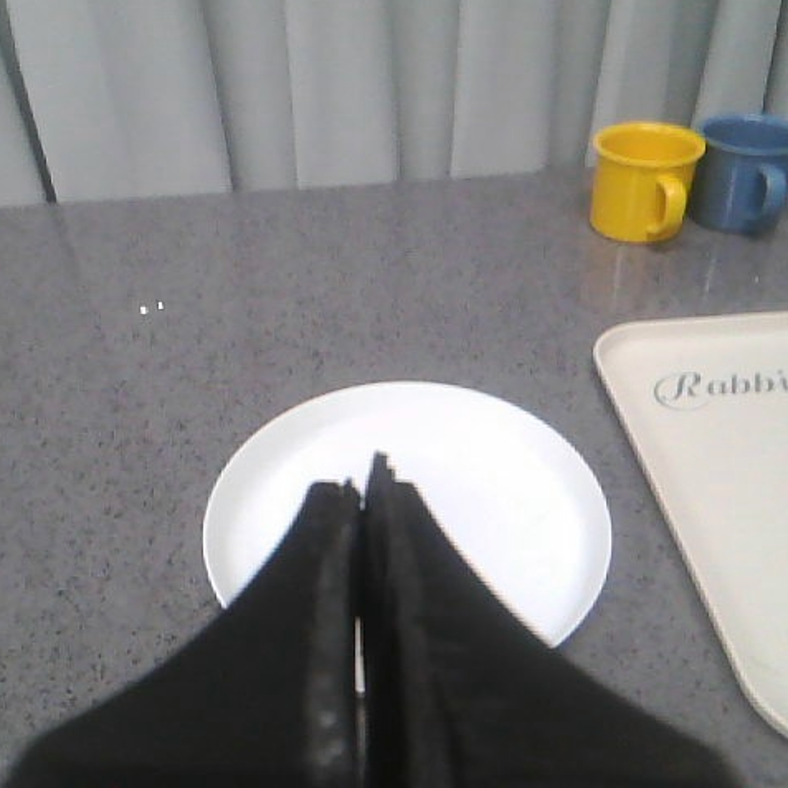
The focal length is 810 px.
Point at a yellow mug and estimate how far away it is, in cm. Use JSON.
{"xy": [646, 164], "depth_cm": 56.2}
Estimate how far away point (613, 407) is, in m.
0.459
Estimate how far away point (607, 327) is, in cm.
52.2
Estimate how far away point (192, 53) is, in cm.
64.2
